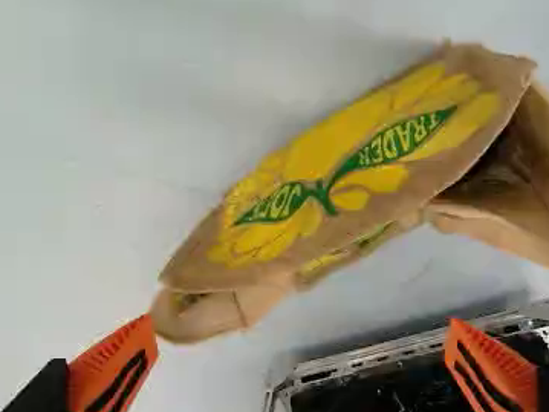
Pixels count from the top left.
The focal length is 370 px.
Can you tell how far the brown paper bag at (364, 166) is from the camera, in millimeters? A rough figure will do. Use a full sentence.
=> The brown paper bag at (364, 166) is at a depth of 392 mm.
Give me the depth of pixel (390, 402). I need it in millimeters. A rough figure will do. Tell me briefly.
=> Measured from the camera, pixel (390, 402) is 625 mm away.
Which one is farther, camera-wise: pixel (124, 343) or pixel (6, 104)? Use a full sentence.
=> Comparing how far pixel (124, 343) and pixel (6, 104) are from the camera, the farther is pixel (6, 104).
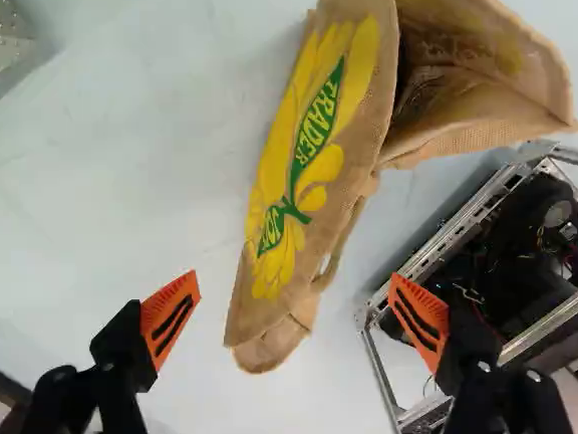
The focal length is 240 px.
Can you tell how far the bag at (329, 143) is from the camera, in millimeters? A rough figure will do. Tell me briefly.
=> The bag at (329, 143) is at a depth of 242 mm.
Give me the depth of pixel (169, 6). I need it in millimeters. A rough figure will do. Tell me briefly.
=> Measured from the camera, pixel (169, 6) is 396 mm away.
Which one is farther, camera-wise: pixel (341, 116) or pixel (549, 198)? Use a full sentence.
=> Comparing how far pixel (341, 116) and pixel (549, 198) are from the camera, the farther is pixel (549, 198).
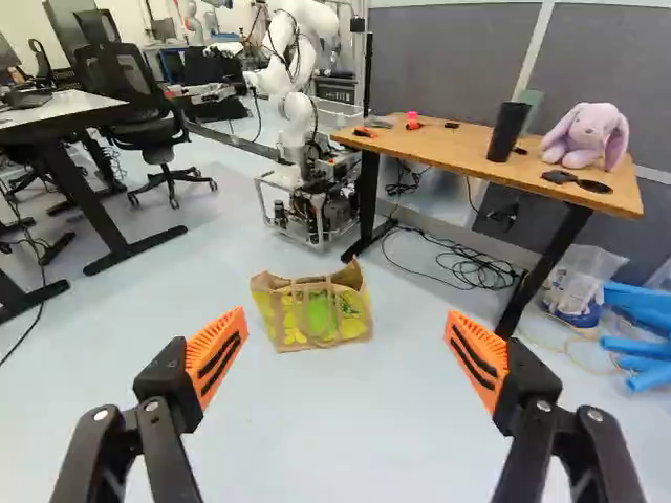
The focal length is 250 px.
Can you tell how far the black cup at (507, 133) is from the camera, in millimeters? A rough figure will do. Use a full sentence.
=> The black cup at (507, 133) is at a depth of 843 mm.
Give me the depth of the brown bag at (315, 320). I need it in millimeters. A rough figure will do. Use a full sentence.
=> Measured from the camera, the brown bag at (315, 320) is 1094 mm away.
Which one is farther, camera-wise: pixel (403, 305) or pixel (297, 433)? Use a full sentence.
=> Comparing how far pixel (403, 305) and pixel (297, 433) are from the camera, the farther is pixel (403, 305).
